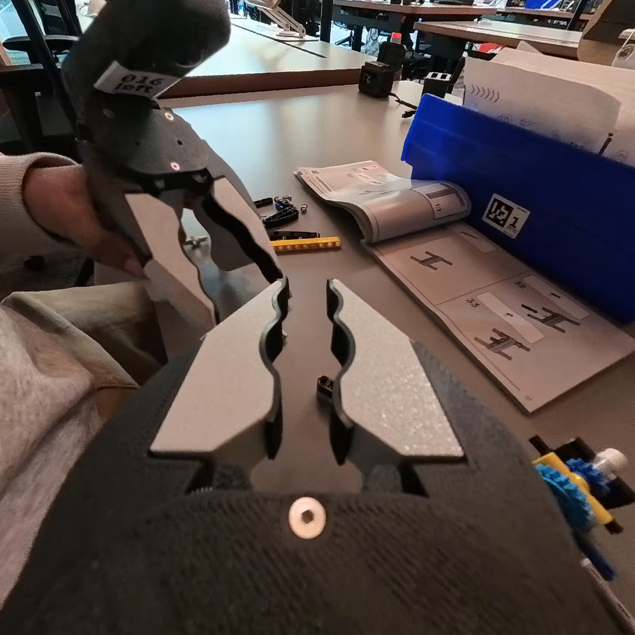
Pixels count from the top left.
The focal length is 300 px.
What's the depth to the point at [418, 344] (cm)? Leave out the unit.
9.4
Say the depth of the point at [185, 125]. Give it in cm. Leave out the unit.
20.9
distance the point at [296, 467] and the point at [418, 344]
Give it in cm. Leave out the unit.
11.1
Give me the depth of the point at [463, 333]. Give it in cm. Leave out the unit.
23.2
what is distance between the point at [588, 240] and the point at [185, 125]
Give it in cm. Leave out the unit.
32.2
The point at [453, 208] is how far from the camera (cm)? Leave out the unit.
31.4
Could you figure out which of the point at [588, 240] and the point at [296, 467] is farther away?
point at [588, 240]
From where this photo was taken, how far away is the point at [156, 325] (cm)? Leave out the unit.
29.4
